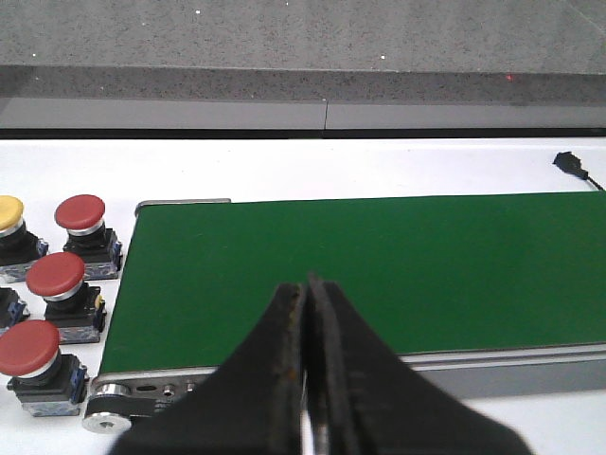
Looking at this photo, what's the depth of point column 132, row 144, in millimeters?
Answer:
562 mm
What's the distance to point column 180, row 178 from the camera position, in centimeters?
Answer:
52.1 cm
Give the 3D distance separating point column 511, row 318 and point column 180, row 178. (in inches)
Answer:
14.2 in
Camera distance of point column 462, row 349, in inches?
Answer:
12.2 in
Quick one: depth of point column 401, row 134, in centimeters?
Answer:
60.0 cm
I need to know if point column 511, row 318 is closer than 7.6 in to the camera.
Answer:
nope
